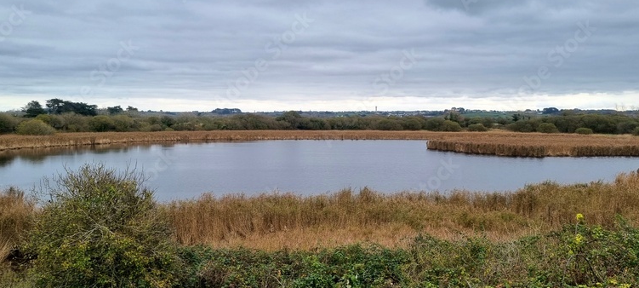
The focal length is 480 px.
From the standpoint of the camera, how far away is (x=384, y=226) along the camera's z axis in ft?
37.9

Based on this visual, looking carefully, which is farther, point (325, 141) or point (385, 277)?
point (325, 141)

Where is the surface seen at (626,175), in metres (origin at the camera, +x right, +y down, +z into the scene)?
(13.64, 1.38, 21.65)

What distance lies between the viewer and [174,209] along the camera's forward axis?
1220cm

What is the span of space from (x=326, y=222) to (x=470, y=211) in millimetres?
4218

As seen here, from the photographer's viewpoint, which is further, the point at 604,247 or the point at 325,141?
the point at 325,141

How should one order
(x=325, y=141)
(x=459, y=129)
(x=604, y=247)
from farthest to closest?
(x=459, y=129) → (x=325, y=141) → (x=604, y=247)

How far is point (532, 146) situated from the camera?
3892cm

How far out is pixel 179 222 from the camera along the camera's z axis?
1120cm

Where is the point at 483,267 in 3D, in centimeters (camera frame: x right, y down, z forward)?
(211, 158, 626)

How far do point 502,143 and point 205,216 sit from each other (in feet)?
114

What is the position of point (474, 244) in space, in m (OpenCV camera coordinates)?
(2.29, 1.48, 7.18)

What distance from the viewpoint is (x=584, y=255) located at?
5660 millimetres

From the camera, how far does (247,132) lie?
63.1m

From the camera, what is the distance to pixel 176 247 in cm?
755

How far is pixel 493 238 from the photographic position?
30.8 ft

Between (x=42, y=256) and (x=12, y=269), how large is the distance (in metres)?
2.08

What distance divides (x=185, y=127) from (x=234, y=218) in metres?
62.7

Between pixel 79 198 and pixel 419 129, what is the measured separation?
75144 mm

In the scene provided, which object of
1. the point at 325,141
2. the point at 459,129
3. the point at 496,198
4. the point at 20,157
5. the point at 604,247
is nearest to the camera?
the point at 604,247

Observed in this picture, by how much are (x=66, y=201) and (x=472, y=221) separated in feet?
29.9

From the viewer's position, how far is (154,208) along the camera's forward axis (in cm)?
730
